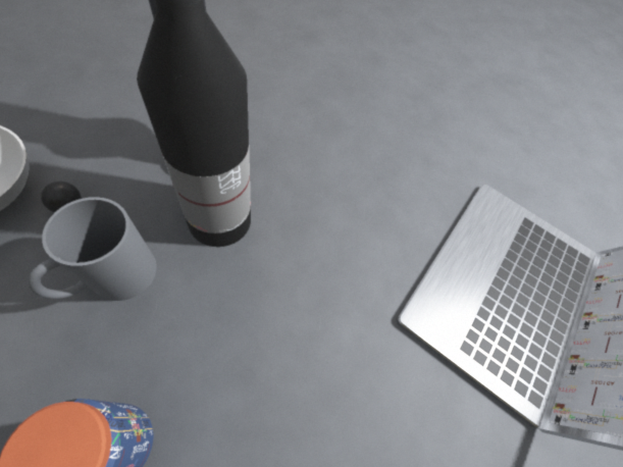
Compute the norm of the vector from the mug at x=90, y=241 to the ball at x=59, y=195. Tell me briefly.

roughly 83 mm

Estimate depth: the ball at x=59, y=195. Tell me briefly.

Depth: 425 mm.

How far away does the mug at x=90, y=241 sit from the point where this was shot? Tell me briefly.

401 mm or so.

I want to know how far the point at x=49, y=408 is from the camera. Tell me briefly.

Depth: 248 mm.

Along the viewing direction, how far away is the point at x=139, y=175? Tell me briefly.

About 501 mm from the camera.

